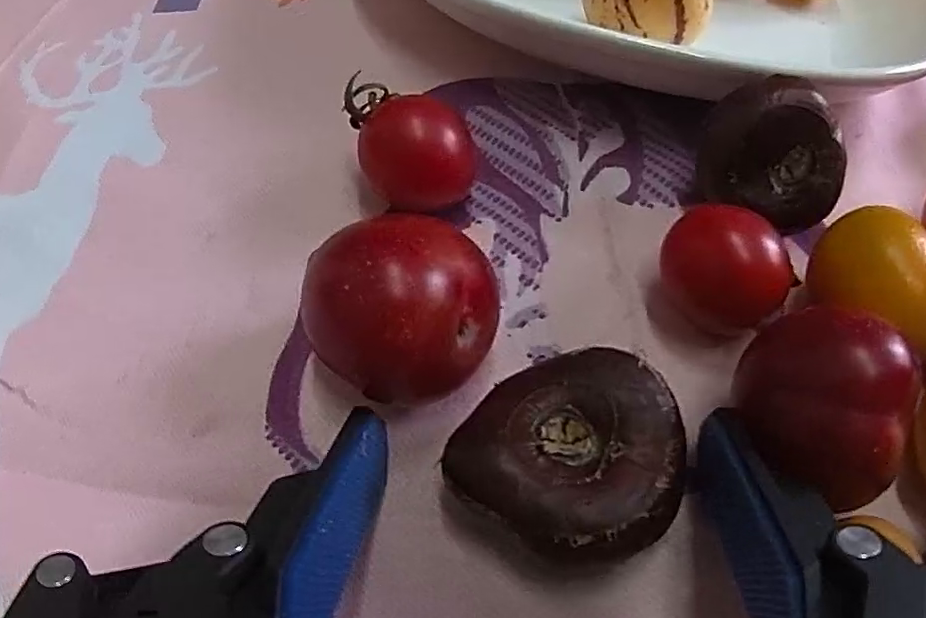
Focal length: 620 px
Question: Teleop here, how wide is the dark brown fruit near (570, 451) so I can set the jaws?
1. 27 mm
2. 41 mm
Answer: 2

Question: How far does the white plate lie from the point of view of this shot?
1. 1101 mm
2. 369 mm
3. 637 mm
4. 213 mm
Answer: 4

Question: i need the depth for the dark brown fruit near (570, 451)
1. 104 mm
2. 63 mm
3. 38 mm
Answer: 1

